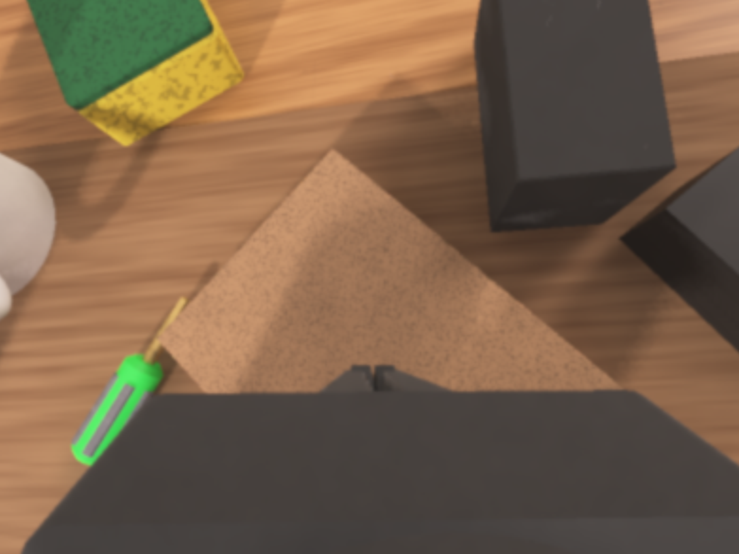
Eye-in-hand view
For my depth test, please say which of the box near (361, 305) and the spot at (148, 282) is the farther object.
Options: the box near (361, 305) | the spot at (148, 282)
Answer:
the spot at (148, 282)
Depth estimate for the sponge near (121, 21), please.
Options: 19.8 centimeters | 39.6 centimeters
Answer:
19.8 centimeters
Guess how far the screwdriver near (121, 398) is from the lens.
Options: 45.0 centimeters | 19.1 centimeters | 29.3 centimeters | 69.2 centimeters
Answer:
19.1 centimeters
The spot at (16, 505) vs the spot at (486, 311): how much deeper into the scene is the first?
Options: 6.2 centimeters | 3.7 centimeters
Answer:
3.7 centimeters
